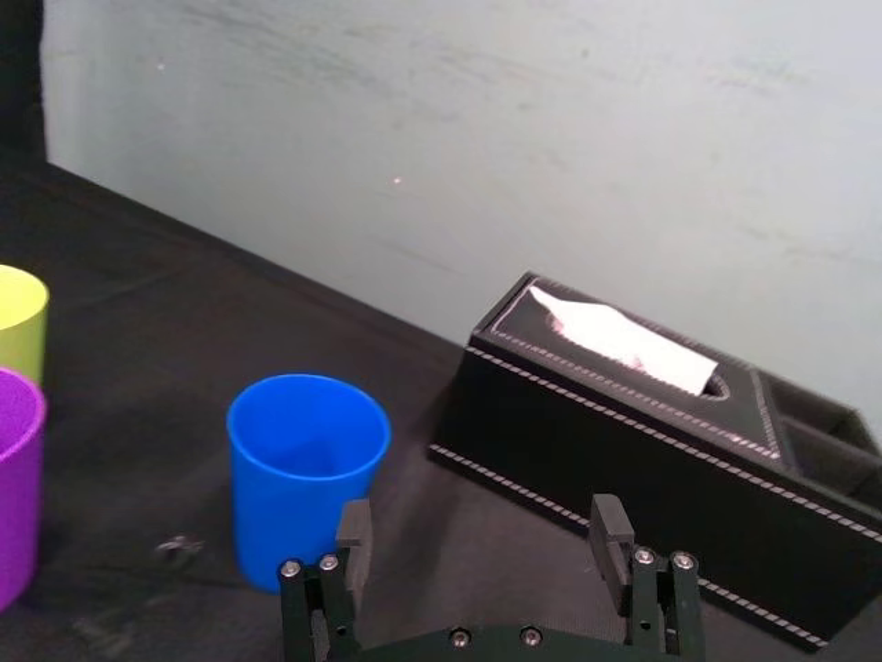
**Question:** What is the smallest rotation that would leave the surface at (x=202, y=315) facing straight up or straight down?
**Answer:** 0°

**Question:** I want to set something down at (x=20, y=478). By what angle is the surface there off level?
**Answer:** 83°

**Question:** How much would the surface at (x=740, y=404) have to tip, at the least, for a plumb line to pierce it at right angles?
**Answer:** 2°

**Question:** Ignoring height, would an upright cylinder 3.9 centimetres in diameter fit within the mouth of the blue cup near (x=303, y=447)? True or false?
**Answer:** true

